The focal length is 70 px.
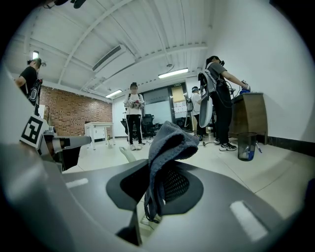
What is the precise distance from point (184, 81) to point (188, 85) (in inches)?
16.81

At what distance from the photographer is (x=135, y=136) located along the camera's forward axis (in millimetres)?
3489

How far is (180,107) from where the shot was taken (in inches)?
138.77

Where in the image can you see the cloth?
(169, 140)

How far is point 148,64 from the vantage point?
2456 mm

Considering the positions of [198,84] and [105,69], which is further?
[198,84]

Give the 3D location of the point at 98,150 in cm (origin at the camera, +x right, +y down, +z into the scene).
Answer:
(-150.0, 69.1, 153.4)

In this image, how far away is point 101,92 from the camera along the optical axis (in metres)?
3.636

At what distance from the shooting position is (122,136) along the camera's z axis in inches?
170.07

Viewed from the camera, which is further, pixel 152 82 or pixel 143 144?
pixel 152 82

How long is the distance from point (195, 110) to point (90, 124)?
2.904 metres

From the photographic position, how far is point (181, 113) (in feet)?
11.511

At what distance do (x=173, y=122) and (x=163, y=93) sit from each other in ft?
5.425

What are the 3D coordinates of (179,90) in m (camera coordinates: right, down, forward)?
(1.133, -1.713, 3.539)

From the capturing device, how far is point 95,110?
11.482 feet

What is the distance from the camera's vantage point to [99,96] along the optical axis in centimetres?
370.9

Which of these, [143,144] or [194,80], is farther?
[194,80]

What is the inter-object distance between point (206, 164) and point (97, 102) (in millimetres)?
5405

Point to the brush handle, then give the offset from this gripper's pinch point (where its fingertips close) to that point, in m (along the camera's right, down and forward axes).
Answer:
[127,153], offset (-0.087, 0.041, 0.108)
